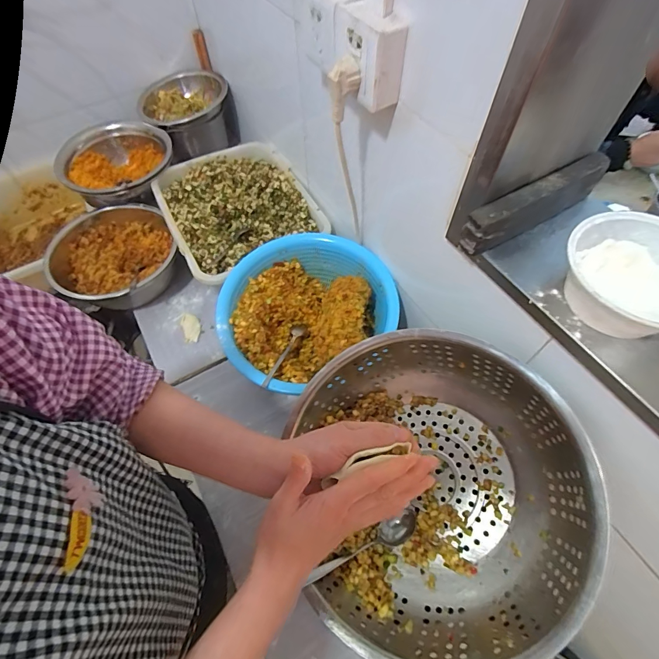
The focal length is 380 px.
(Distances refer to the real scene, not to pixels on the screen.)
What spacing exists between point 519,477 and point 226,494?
0.478m

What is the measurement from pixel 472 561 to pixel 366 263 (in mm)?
502

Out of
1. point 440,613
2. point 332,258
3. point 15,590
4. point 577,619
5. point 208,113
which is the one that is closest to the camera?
point 15,590

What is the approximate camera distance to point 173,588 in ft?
1.191

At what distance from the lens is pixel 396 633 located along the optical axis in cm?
47.7

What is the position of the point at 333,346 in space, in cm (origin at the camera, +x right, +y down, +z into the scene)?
(0.6, 2.8, 64.2)

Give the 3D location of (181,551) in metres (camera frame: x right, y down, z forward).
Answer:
(-0.159, 0.238, 0.409)

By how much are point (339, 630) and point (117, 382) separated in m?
0.394

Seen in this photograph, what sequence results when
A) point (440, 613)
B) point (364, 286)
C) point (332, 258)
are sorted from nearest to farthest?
point (440, 613) < point (364, 286) < point (332, 258)

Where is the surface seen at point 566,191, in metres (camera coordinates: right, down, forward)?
(0.278, -0.162, 0.447)

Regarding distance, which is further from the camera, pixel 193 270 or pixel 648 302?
pixel 193 270

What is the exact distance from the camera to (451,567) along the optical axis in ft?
1.739

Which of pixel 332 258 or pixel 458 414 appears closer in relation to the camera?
pixel 458 414

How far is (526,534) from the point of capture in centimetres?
50.0

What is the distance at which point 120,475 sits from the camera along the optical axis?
343 mm

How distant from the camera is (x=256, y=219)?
2.865 ft

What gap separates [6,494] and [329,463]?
232 millimetres

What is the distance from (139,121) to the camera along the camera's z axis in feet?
3.326

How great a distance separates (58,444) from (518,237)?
20.21 inches

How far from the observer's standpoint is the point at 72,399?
0.335m

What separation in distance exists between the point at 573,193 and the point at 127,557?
1.973 ft

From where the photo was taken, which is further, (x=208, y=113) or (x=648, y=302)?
(x=208, y=113)

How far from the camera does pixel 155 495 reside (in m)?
0.386
